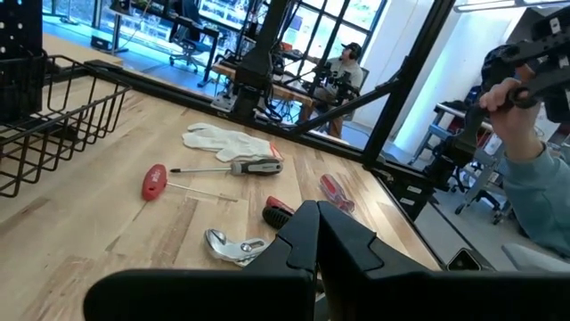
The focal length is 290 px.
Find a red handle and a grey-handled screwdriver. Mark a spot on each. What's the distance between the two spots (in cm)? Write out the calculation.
Red handle: pixel (155, 177), depth ≈ 33.4 cm
Grey-handled screwdriver: pixel (264, 168), depth ≈ 46.3 cm
Offset across the image ≈ 11.6 cm
Depth offset = 46.3 − 33.4 = 12.9 cm
Distance = √(offset across the image² + depth offset²) = √(11.6² + 12.9²) = 17.3 cm
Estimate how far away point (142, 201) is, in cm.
31.1
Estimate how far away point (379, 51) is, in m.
3.859
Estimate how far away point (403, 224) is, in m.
0.485
